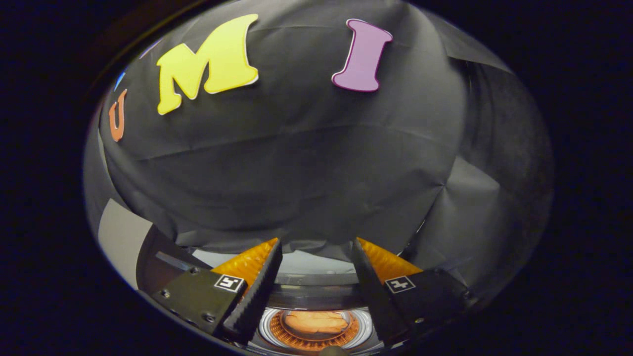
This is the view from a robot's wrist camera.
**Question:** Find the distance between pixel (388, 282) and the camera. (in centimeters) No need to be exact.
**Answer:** approx. 7cm

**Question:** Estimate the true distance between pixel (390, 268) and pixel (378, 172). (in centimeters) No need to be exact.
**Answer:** approx. 43cm

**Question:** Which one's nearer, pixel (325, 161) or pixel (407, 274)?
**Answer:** pixel (407, 274)

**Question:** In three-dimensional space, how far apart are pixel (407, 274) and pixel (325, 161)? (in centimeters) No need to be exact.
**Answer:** approx. 44cm

